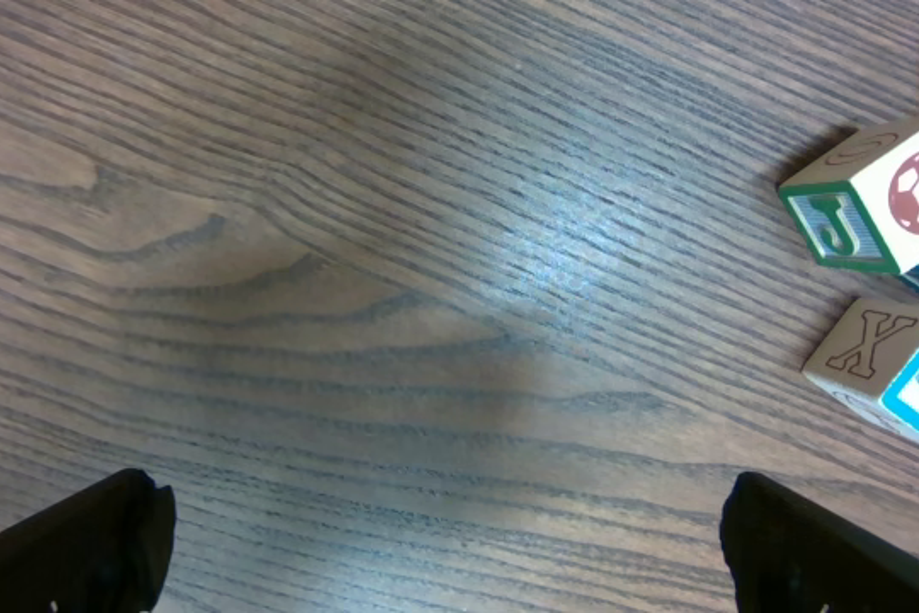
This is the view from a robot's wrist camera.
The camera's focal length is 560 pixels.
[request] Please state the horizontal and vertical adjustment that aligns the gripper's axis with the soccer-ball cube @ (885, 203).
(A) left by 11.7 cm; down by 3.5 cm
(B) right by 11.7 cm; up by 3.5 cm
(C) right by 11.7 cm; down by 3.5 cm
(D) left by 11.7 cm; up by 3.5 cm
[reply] B
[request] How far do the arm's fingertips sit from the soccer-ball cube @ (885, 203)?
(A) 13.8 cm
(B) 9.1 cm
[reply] A
